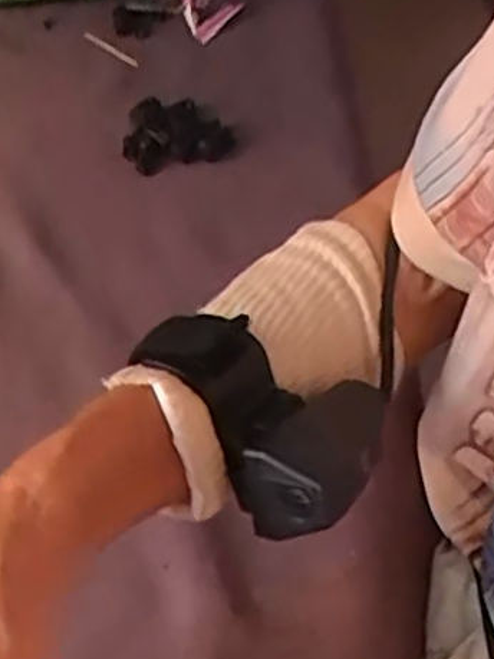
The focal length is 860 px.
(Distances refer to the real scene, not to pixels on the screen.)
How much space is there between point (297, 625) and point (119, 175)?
303 millimetres

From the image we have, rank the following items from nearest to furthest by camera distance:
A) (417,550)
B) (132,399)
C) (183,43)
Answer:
(132,399) < (417,550) < (183,43)

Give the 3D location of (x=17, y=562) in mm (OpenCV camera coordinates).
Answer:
(-64, 65, 229)

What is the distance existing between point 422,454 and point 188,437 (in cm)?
13.7

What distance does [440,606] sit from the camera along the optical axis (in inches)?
14.15

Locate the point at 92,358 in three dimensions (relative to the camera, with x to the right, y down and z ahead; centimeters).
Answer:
(-8.9, 1.7, 48.6)

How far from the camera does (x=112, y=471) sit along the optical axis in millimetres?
268

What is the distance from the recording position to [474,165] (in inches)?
12.04

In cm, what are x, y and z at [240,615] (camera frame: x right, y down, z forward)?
(-0.3, 12.3, 36.1)

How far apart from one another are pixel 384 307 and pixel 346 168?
10.90 inches

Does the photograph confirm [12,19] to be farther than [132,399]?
Yes

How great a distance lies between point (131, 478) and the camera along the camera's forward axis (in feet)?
0.90

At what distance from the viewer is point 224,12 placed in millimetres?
663

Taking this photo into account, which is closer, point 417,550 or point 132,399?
point 132,399

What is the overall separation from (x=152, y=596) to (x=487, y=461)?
0.15 m

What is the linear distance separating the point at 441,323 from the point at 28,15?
45.9cm

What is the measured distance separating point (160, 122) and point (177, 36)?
12.8cm

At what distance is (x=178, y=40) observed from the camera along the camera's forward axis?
2.180 ft

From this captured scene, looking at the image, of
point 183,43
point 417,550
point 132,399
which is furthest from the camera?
point 183,43

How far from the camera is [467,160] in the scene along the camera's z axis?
12.38 inches

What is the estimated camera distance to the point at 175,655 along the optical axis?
1.137 feet

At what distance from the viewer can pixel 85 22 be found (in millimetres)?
670
